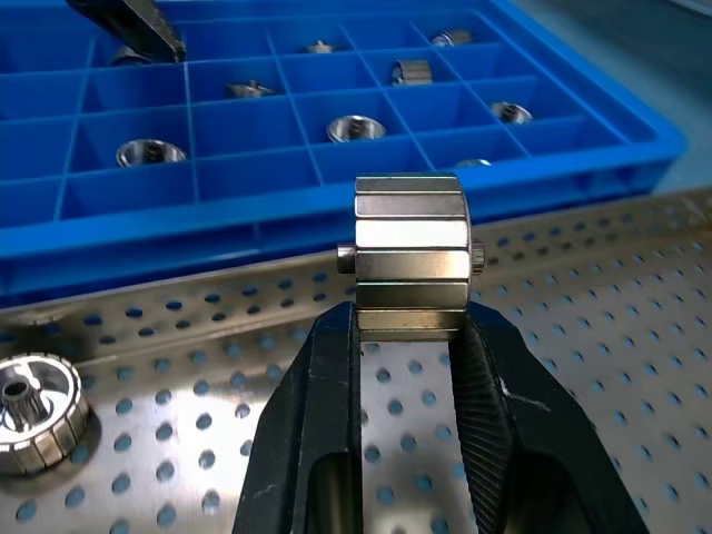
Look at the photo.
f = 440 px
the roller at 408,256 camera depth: 89 millimeters
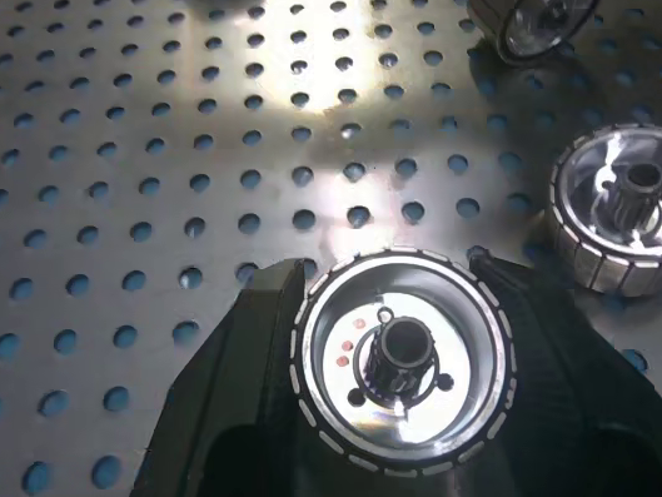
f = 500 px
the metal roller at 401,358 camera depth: 86 millimeters
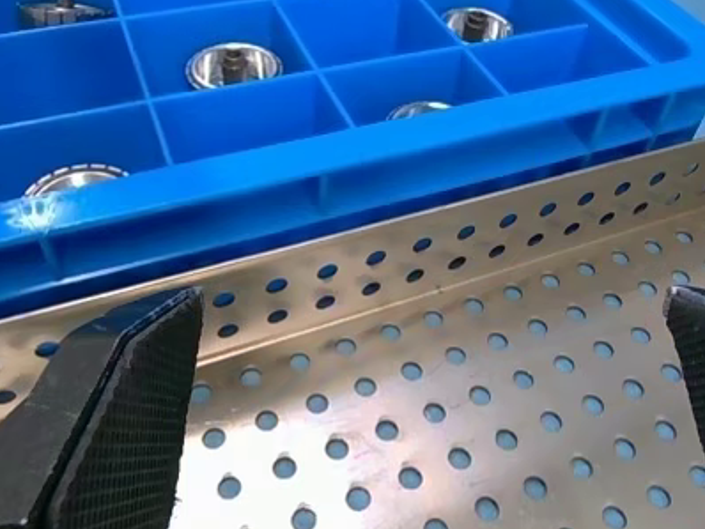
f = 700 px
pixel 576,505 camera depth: 181 millimeters
